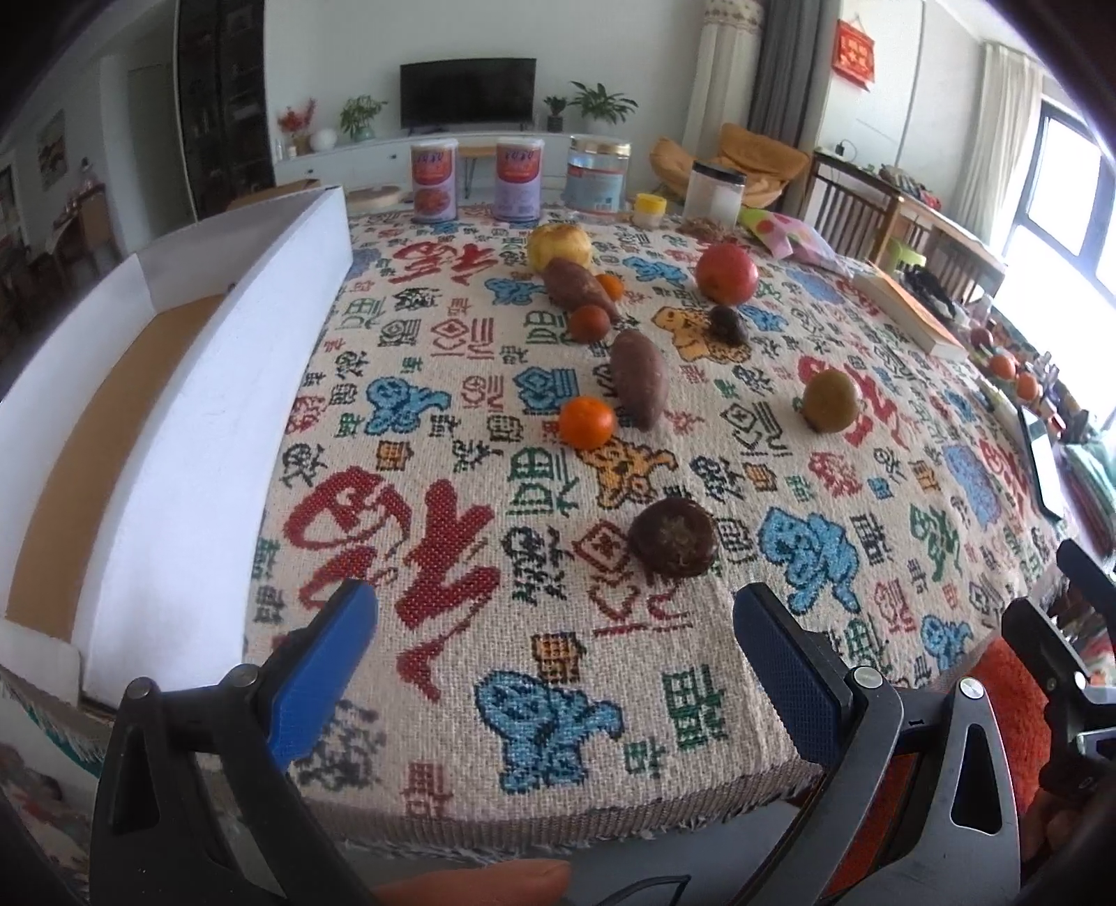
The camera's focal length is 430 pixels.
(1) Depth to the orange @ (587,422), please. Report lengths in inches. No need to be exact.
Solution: It's roughly 9 inches from the lens.
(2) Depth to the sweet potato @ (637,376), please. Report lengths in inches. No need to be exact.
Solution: It's roughly 10 inches from the lens.
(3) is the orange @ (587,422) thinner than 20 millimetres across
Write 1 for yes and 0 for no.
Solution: 0
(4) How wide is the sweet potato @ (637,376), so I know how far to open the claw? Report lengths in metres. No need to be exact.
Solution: It measures about 0.03 metres.
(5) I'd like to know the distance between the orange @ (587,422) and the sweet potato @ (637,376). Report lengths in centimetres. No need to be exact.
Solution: Looks like 5 centimetres.
